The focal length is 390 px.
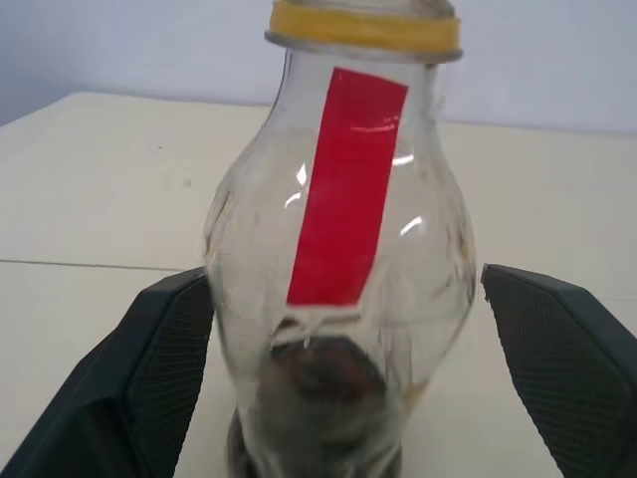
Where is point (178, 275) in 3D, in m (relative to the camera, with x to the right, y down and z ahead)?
(-0.031, 0.007, 0.086)

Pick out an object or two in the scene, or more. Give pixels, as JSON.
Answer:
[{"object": "bottle", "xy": [344, 248]}, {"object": "drink", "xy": [319, 373]}]

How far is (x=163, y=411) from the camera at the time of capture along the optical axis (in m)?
0.07

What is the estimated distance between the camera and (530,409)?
3.20 inches

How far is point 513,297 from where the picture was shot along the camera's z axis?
0.09 m

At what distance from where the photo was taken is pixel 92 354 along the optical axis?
63 millimetres

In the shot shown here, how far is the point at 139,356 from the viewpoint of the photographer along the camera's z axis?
0.202 feet

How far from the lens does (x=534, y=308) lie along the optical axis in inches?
3.13

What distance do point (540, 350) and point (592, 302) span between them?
0.01 m

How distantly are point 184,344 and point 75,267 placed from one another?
0.643 feet

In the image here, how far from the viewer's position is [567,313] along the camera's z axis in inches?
2.76

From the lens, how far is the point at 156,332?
6.6cm

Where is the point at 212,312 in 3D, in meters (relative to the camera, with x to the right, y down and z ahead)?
(-0.025, 0.016, 0.090)
